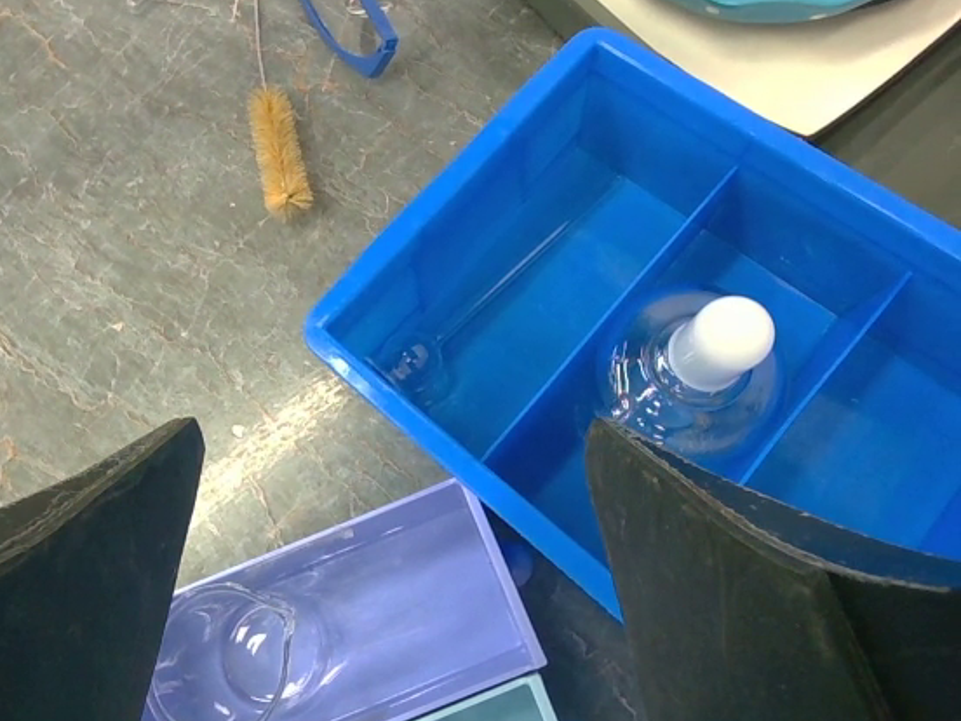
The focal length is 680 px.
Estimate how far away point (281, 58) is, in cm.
43.3
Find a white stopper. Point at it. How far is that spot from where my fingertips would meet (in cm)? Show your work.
Where the fingertips would meet: pixel (392, 440), depth ≈ 14.9 cm
White stopper: pixel (726, 342), depth ≈ 23.5 cm
Ahead = object depth - fingertip depth = 23.5 - 14.9 = 8.6 cm
Right of the fingertips ≈ 11.5 cm
Down from the fingertips ≈ -2.2 cm
Straight-line distance = sqrt(ahead^2 + right^2 + down^2) = sqrt(8.6^2 + 11.5^2 + (-2.2)^2) = 14.5 cm
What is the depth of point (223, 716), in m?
0.31
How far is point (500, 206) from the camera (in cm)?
34.2
